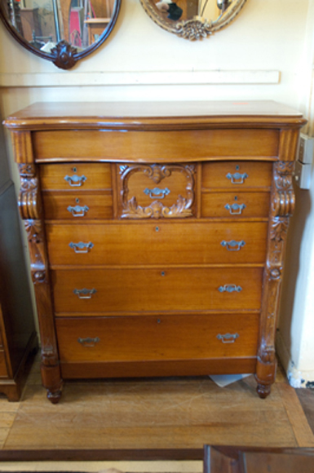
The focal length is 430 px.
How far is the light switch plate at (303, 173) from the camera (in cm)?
206.3
